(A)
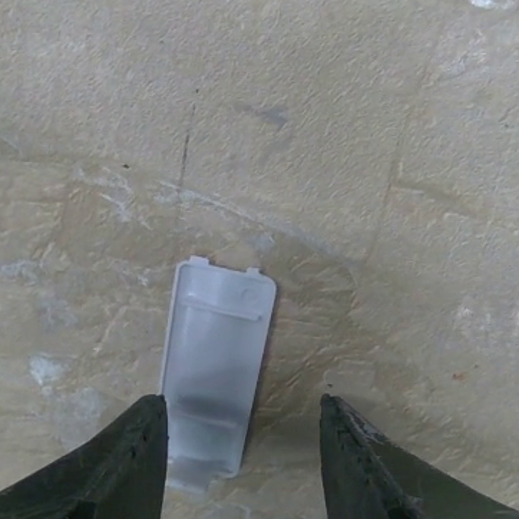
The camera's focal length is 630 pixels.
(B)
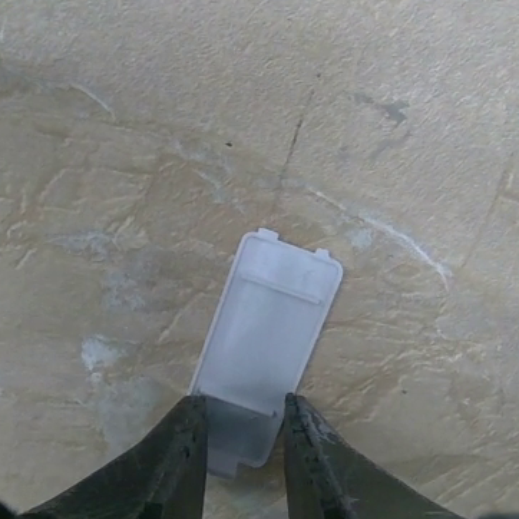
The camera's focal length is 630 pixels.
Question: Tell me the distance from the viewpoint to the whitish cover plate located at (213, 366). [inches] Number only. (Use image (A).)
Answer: 6.2

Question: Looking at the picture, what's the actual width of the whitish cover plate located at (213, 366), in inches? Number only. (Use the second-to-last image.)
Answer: 1.0

